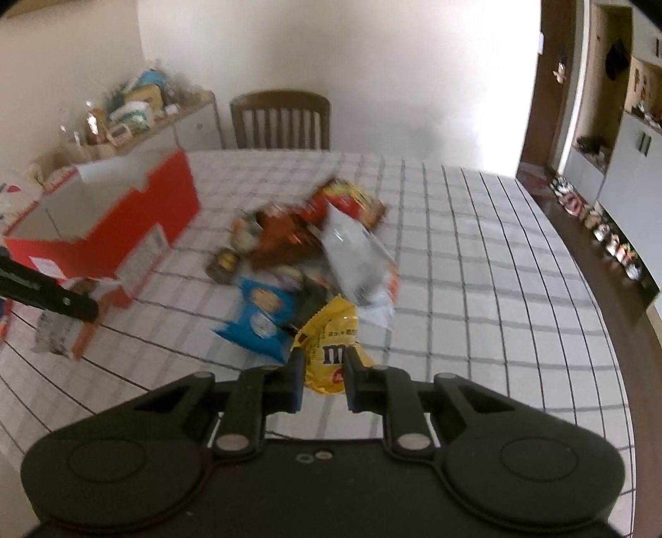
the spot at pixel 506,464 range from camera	1.7 inches
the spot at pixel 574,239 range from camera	60.1 inches
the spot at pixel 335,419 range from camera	8.3 inches
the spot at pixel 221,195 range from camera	17.8 inches
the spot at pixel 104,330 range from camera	10.7 inches
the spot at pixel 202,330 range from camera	10.8 inches
